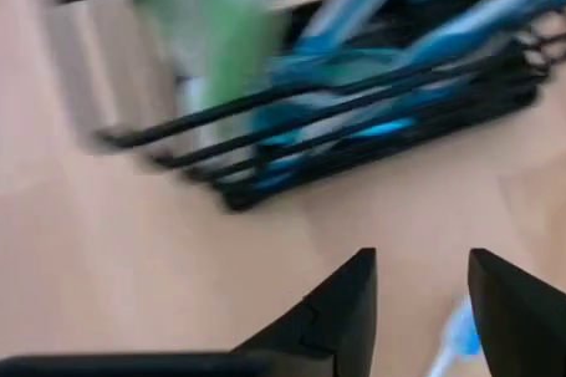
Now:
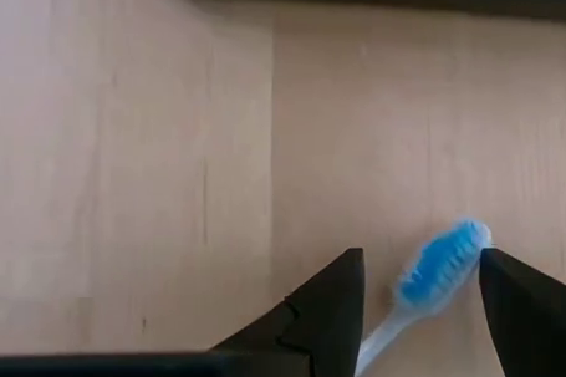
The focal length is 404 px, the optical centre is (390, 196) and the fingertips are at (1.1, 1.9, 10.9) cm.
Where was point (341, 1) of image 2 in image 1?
[339, 173]
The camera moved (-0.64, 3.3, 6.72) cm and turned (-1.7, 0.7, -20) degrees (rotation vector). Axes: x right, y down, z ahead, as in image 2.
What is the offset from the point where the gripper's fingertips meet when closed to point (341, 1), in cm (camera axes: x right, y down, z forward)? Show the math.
Same point in image 1: (339, 173)
Lens distortion: small
With the camera's turn undone = (339, 173) rotated by (1.7, -0.7, 20) degrees = (347, 144)
Shift in y = 144 - 1 = 143 px
Pixels from centre = 144 - 196 = -52 px
Depth = (focal length · move down - pixels from centre · move ahead) / shift = (404 · 3.3 - (-52) · 6.72) / 143 = (1333.2 - (-349.44)) / 143 = 1682.64 / 143 = 11.8 cm
Right of the camera = (x - centre x) · depth / focal length = (341 - 390) · 11.8 / 404 = -1.4 cm
Down from the camera = (y - centre y) · depth / focal length = (1 - 196) · 11.8 / 404 = -5.7 cm
From the fingertips = (right, down, depth) - fingertips = (-1.4, -5.7, 11.8) - (1.1, 1.9, 10.9) = (-2.5, -7.6, 0.9) cm
Between the fingers? no
